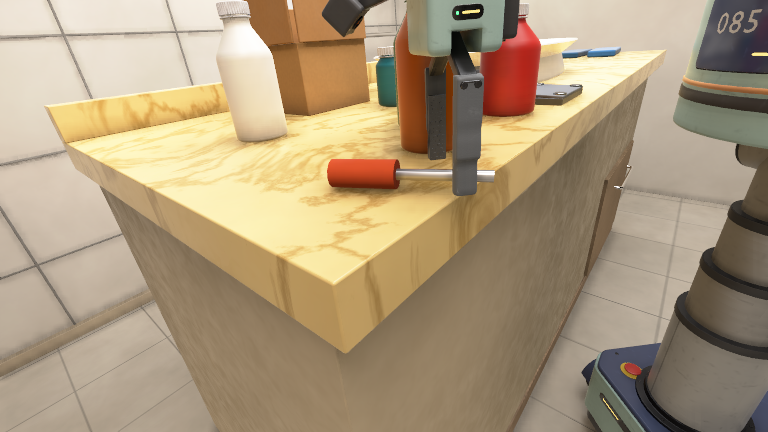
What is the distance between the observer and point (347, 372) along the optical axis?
0.932 ft

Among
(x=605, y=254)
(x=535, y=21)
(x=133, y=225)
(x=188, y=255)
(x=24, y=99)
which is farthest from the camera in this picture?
(x=535, y=21)

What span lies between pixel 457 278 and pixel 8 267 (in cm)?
167.5

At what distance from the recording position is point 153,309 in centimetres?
155.3

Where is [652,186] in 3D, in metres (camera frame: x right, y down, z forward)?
(1.717, -0.189, 2.184)

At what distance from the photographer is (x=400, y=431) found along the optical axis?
0.392m

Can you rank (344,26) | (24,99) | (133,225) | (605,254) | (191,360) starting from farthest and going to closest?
(605,254) → (24,99) → (191,360) → (133,225) → (344,26)

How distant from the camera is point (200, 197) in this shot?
1.048 feet

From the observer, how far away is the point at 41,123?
1.219 metres

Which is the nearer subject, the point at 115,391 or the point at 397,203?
the point at 397,203

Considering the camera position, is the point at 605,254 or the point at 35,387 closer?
the point at 35,387

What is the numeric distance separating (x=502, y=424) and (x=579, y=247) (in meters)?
0.618

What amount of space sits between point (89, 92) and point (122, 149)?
1093 mm

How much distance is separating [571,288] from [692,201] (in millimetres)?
1499

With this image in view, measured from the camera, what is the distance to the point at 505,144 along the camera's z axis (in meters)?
0.394

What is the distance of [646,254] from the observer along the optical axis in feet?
5.341

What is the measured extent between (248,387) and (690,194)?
261.9 cm

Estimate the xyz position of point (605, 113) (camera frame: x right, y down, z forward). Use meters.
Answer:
(0.452, -0.209, 0.697)

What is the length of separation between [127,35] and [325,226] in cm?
162.7

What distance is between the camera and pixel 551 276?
87.6 cm

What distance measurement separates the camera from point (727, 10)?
433 mm

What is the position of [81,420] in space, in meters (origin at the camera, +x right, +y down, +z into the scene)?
(-0.963, 0.651, 1.087)

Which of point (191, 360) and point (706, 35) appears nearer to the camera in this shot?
point (706, 35)
